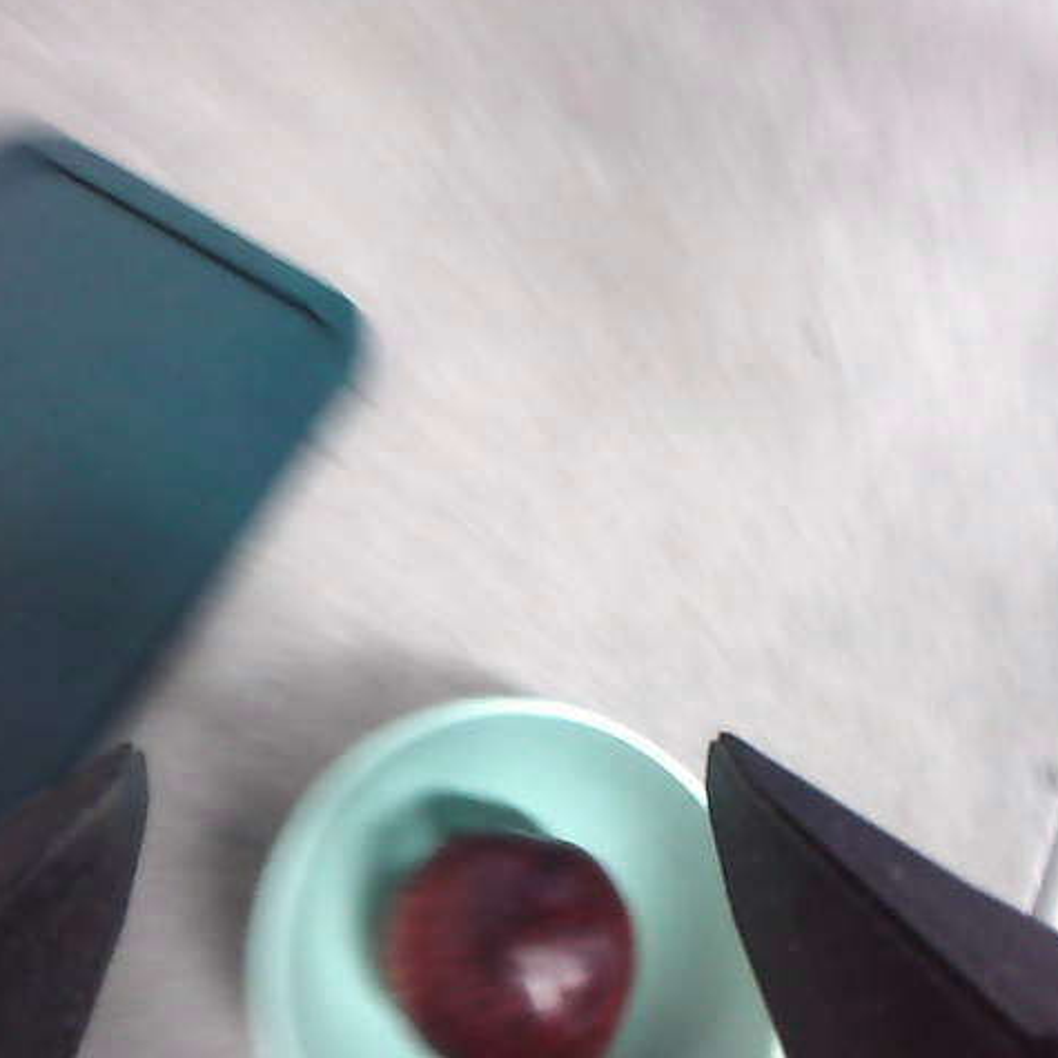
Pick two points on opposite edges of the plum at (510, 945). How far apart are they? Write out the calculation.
Real size: about 6.1 cm
Edges: (384, 945), (633, 945)
Apparent size = 633 - 384 = 249 px
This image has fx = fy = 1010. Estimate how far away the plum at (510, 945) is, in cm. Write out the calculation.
Distance from the camera = focal length * real size / apparent size = 1010 * 6.1 / 249 = 24.7 cm
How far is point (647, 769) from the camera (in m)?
0.26
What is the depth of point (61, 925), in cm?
9.9
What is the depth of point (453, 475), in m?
0.34
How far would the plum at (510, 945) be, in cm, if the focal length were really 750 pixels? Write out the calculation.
Distance from the camera = focal length * real size / apparent size = 750 * 6.1 / 249 = 18.4 cm
